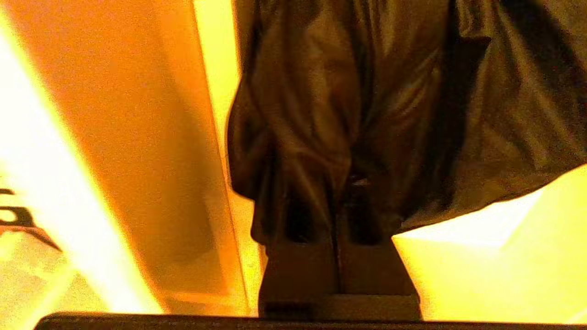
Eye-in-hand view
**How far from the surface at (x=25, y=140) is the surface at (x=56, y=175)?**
9 mm

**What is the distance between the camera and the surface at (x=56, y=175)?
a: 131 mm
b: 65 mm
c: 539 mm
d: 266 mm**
b

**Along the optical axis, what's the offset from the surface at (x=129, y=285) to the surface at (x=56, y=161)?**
-24 mm

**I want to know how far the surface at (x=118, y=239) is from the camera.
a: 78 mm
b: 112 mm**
a

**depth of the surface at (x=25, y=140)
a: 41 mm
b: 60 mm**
b

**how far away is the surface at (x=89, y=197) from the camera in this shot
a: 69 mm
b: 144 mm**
a

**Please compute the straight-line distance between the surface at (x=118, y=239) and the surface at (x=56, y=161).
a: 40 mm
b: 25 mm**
b

